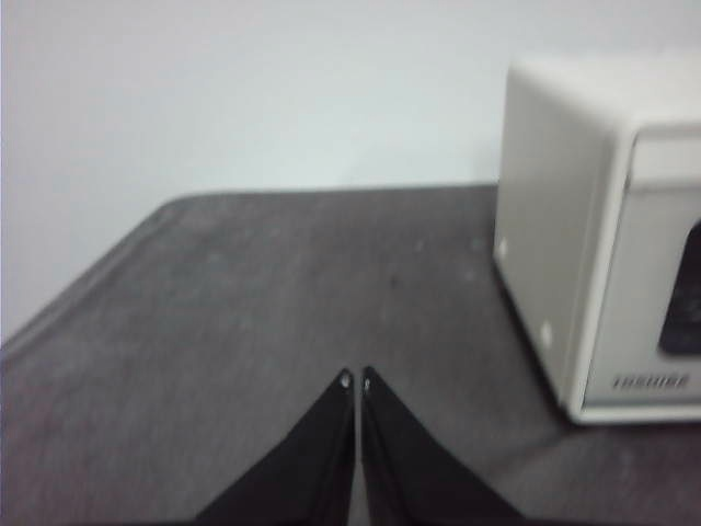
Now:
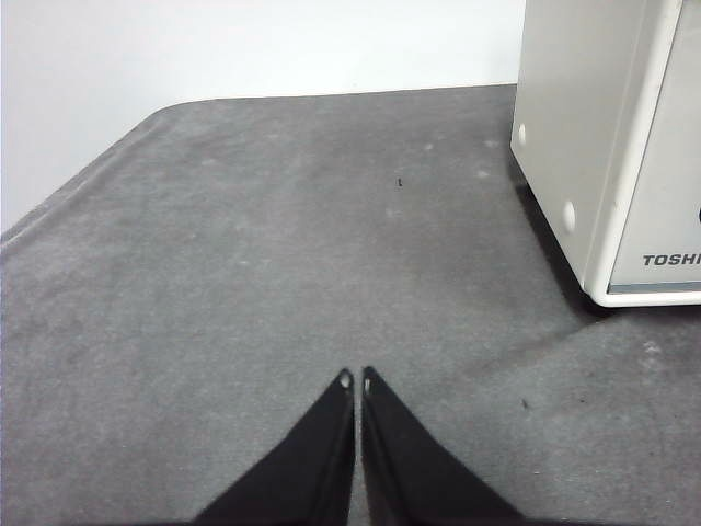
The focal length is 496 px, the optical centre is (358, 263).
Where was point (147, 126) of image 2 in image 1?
[156, 218]
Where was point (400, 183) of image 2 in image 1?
[394, 283]
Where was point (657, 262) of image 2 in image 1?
[625, 382]
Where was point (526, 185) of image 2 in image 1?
[509, 294]
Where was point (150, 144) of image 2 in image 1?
[159, 237]
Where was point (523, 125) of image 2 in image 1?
[505, 239]
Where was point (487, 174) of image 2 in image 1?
[474, 277]
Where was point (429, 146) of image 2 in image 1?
[420, 245]
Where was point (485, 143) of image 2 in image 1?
[471, 244]
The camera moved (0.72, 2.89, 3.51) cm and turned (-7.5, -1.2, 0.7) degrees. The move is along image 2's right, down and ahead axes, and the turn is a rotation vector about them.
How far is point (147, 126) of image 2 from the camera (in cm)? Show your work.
In image 1: (156, 218)
Lens distortion: small
With the camera's turn undone = (156, 218) rotated by (7.5, 1.2, -0.7) degrees = (163, 154)
Disparity in y = 154 - 126 = 28 px
Pixels from centre = 154 - 263 = -109 px
Depth = (focal length * move down - pixels from centre * move ahead) / disparity = (496 * 2.89 - (-109) * 3.51) / 28 = (1433.44 - (-382.59)) / 28 = 1816.03 / 28 = 64.9 cm
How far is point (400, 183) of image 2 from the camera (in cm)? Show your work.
In image 1: (394, 283)
Lens distortion: small
With the camera's turn undone = (394, 283) rotated by (7.5, 1.2, -0.7) degrees = (404, 217)
Disparity in y = 217 - 183 = 34 px
Pixels from centre = 217 - 263 = -46 px
Depth = (focal length * move down - pixels from centre * move ahead) / disparity = (496 * 2.89 - (-46) * 3.51) / 34 = (1433.44 - (-161.46)) / 34 = 1594.9 / 34 = 46.9 cm
